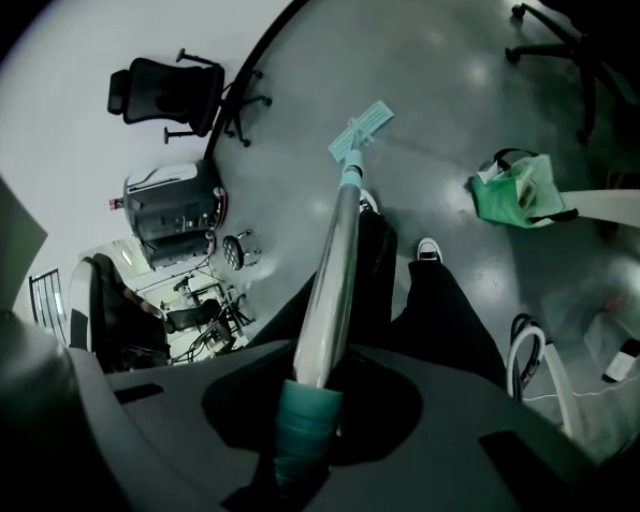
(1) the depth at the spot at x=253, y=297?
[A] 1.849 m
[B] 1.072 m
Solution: [A] 1.849 m
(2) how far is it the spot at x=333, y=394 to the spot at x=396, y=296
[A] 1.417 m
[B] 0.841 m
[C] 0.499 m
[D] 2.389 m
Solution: [B] 0.841 m
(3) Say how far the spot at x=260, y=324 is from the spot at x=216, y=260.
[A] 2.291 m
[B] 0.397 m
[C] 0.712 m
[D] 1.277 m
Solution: [D] 1.277 m
